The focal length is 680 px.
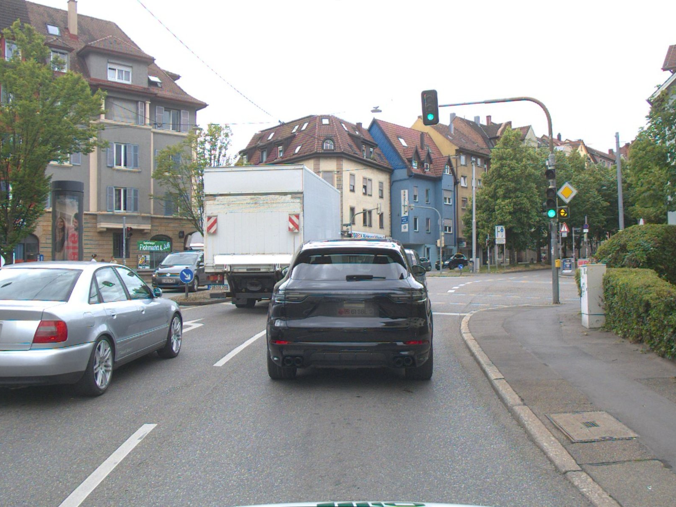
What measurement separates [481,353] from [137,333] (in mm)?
4732

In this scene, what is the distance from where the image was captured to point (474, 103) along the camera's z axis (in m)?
20.7

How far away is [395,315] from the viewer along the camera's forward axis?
7.33 m

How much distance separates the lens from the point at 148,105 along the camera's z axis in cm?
5359

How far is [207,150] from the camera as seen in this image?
4897 centimetres

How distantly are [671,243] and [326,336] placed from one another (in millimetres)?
10523

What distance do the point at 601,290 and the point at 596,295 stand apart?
0.11 meters

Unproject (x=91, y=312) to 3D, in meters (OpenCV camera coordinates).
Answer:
(-2.60, 0.59, 7.18)

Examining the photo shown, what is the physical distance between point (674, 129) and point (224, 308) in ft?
39.9

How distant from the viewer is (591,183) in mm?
74349

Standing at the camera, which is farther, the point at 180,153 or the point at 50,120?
the point at 180,153

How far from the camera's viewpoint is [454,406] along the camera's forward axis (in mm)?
7030

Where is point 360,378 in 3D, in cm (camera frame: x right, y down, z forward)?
(26, 134, 772)

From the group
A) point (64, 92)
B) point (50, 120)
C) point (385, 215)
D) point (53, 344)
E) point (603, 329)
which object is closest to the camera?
point (53, 344)

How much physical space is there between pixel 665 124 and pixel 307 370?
11397mm

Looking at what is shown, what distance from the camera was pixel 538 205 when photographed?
63.0 meters

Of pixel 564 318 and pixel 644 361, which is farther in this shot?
pixel 564 318

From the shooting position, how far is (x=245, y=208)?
16614 millimetres

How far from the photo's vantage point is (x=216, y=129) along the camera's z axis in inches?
1973

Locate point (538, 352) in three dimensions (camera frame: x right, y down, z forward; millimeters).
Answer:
(2782, 1307, 9489)

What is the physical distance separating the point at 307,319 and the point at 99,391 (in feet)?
7.48

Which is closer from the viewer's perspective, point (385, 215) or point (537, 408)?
point (537, 408)

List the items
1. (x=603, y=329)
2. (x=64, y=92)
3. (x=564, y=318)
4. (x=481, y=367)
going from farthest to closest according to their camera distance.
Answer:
(x=64, y=92) → (x=564, y=318) → (x=603, y=329) → (x=481, y=367)
